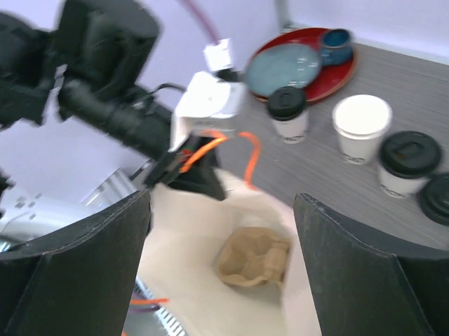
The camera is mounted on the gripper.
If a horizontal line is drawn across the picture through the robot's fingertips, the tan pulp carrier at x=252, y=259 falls below it.
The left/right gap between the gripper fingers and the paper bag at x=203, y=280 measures 3 centimetres to the left.
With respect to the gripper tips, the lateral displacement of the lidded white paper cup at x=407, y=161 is 28 centimetres to the right.
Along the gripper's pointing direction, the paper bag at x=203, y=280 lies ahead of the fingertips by 5 centimetres.
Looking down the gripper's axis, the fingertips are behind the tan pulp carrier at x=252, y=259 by 9 centimetres.
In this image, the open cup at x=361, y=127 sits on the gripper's right.
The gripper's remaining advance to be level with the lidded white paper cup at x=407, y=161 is 19 centimetres.
